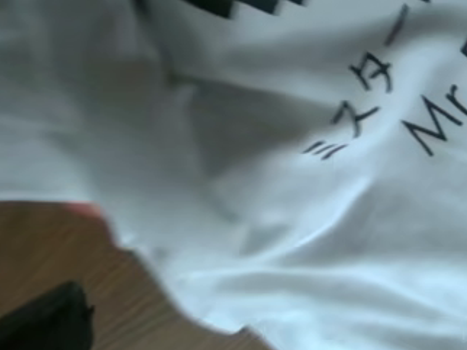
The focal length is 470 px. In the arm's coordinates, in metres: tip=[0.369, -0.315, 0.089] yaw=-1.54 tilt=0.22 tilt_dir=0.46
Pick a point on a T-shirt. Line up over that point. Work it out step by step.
T-shirt: pixel (373, 80)
Where the gripper would land: (302, 182)
Gap right in the picture ≈ 0.023 m
Gap up in the picture ≈ 0.037 m
Picture right, in the arm's axes = (cos(yaw), sin(yaw)) = (cos(-1.54), sin(-1.54)) = (0.031, -1.000)
Picture up, in the arm's axes = (-sin(yaw), cos(yaw)) = (1.000, 0.031)
Move = gap right * picture right + gap up * picture up = 0.023 * (0.031, -1.000) + 0.037 * (1.000, 0.031) = (0.038, -0.022) m
Target = tip + move = (0.369, -0.315) + (0.038, -0.022) = (0.407, -0.337) m
Distance to move = sqrt(0.038^2 + (-0.022)^2) = 0.044 m
Lined up before the move (within 0.02 m)? 0.044 >= 0.02, so no
